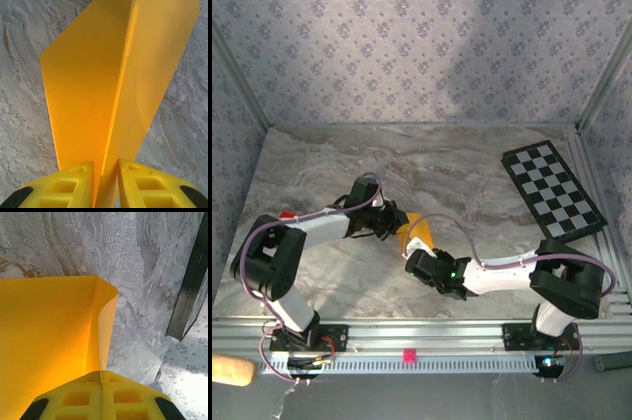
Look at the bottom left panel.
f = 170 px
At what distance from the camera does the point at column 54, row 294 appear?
Somewhere near 118 mm.
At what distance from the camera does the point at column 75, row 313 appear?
Somewhere near 138 mm.
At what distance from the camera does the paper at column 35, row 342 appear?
Somewhere near 119 mm.
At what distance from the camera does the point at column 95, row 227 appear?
Somewhere near 129 mm.
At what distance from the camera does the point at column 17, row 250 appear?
Somewhere near 90 mm.
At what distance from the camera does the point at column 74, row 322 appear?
Somewhere near 142 mm.
